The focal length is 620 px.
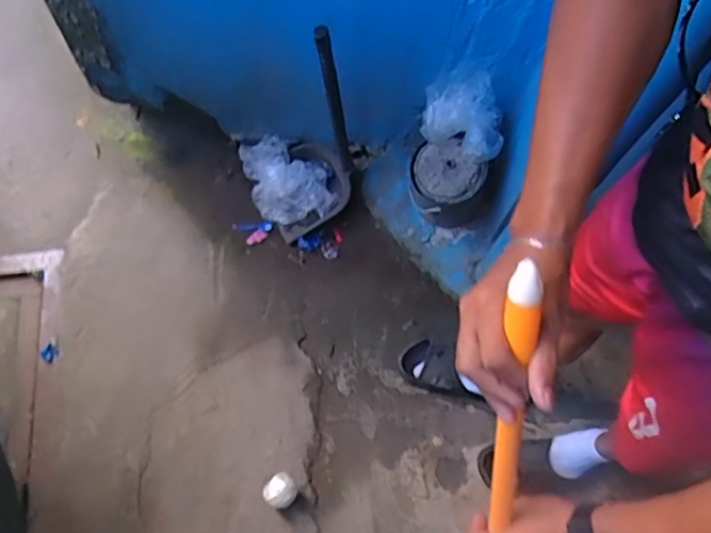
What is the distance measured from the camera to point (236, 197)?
183.3 cm

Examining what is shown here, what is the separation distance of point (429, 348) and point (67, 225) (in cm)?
119.4

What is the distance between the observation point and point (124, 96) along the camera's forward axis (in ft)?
5.929

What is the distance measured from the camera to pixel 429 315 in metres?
1.594

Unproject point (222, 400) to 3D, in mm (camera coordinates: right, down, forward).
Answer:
(-326, 328, 1519)

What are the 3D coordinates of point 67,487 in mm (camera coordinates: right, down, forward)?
(-658, 505, 1417)

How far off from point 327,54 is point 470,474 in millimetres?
969

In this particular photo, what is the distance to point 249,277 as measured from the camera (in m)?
1.663

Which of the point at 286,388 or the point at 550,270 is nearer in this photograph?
the point at 550,270

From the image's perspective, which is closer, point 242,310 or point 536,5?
point 536,5

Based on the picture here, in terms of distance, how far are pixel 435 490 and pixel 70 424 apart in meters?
0.879

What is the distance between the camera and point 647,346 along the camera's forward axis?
76.1 centimetres

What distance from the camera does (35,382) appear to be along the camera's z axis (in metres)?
1.566

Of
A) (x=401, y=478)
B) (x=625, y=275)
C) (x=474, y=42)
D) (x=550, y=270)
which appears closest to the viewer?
(x=550, y=270)

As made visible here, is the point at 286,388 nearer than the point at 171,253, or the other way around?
the point at 286,388

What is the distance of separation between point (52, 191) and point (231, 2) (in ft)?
2.987

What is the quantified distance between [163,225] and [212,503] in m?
0.770

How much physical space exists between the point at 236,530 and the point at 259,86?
1118mm

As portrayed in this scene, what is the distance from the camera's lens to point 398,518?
1401mm

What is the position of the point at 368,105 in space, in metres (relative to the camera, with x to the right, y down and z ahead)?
(0.033, -0.417, 1.603)

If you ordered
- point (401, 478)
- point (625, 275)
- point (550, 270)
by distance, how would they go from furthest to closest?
point (401, 478) > point (625, 275) > point (550, 270)

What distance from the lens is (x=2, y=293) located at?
1.694 metres

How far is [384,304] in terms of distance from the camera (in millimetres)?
1632
